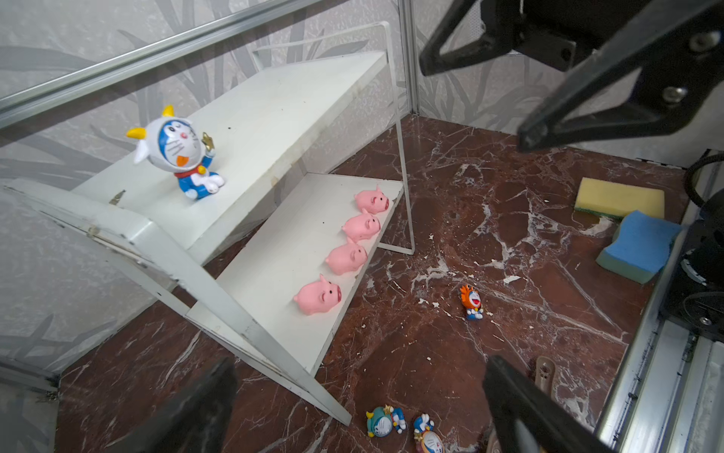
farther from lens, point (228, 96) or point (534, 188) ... point (534, 188)
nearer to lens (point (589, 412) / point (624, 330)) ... point (589, 412)
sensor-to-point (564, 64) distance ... 16 cm
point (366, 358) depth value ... 40 cm
